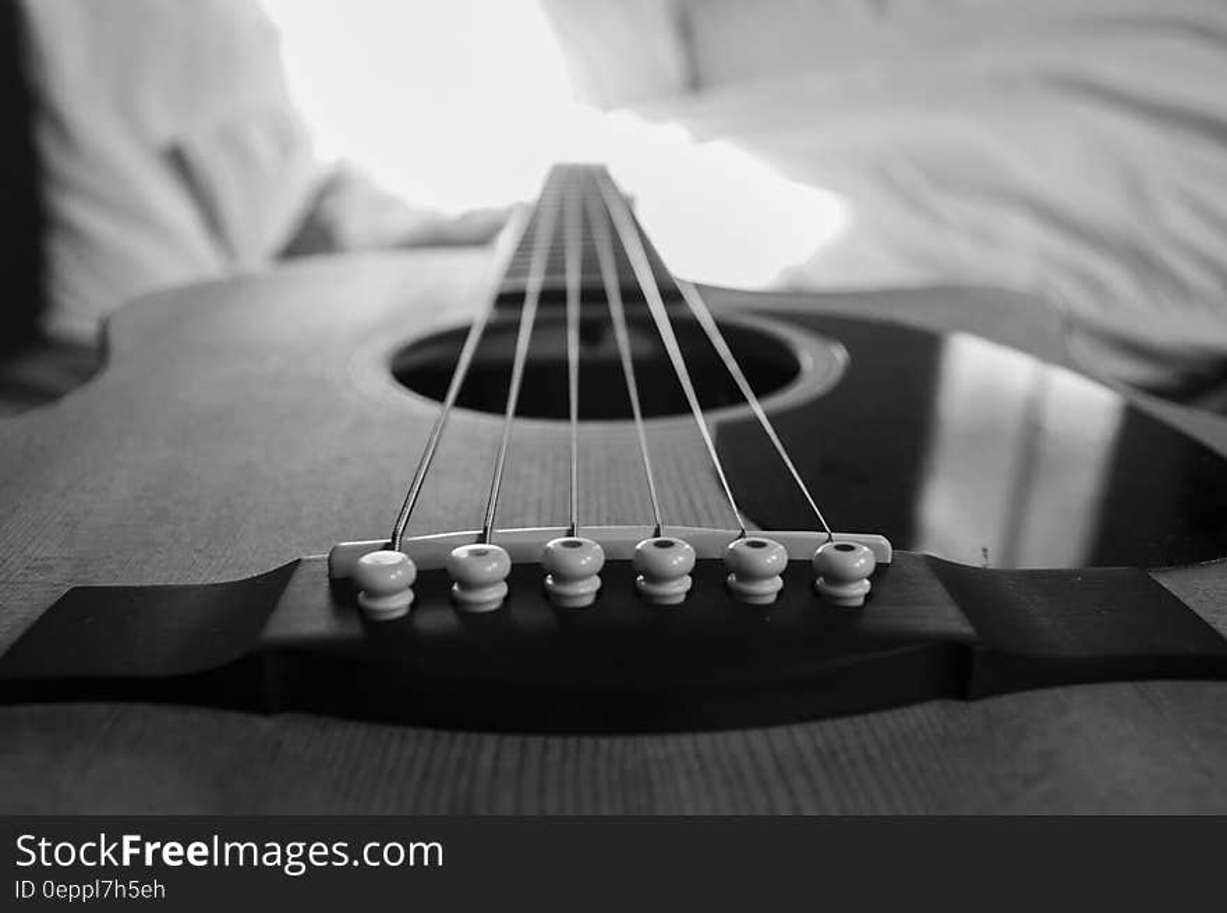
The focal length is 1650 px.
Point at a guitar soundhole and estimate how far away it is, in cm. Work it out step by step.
Pixel: (604, 365)
Endpoints: (395, 370), (842, 365)
Apparent size = sqrt((842 - 395)^2 + (370 - 365)^2) = 447 px
Physical size: about 11.0 cm
Distance from the camera = focal length * physical size / apparent size = 1650 * 11.0 / 447 = 40.6 cm
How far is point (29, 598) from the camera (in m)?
0.272
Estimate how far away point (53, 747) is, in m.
0.244
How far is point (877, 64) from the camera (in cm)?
59.9
